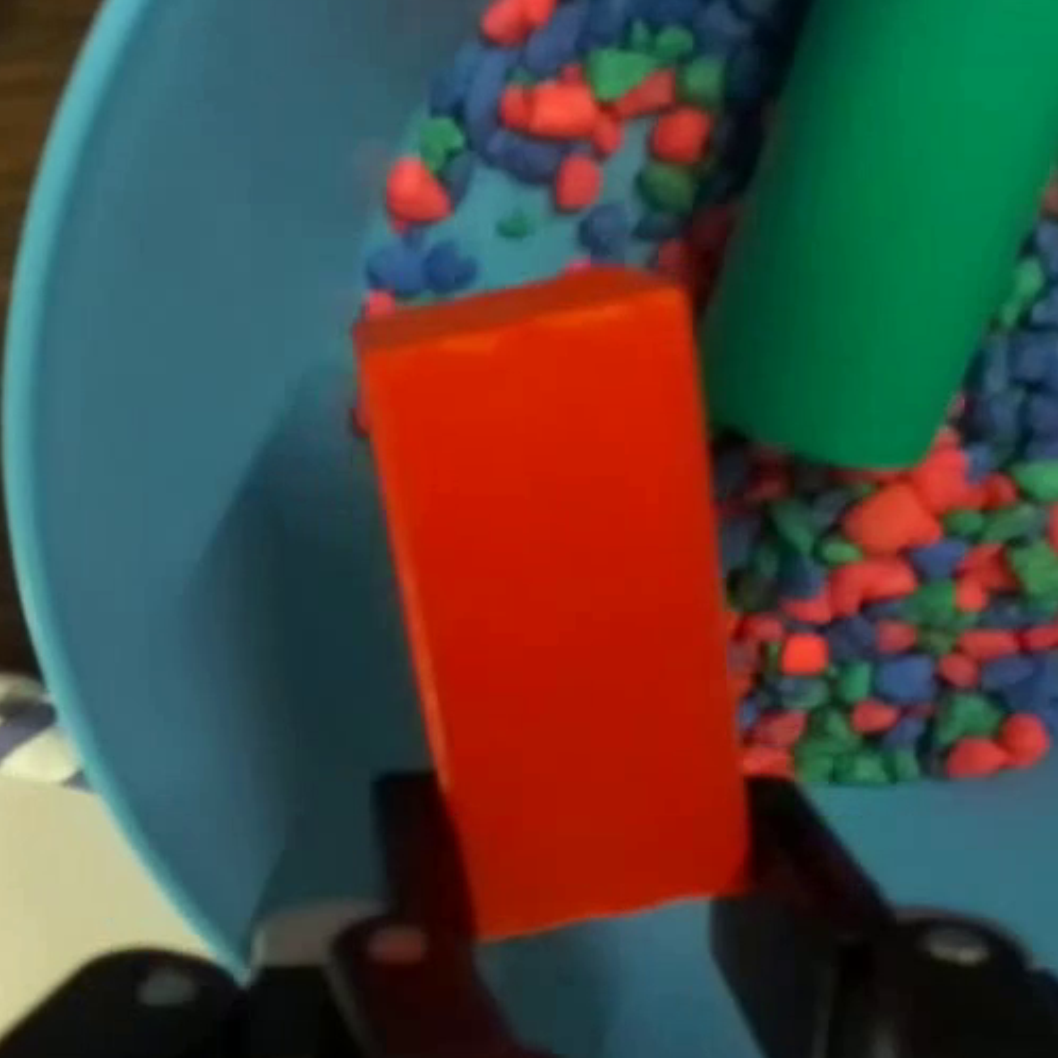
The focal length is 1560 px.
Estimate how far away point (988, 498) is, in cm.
19.4
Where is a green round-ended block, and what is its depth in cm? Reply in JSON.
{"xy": [899, 209], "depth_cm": 16.1}
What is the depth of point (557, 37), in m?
0.182
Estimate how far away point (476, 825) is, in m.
0.152
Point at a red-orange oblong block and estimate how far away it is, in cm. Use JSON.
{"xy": [561, 591], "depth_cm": 14.5}
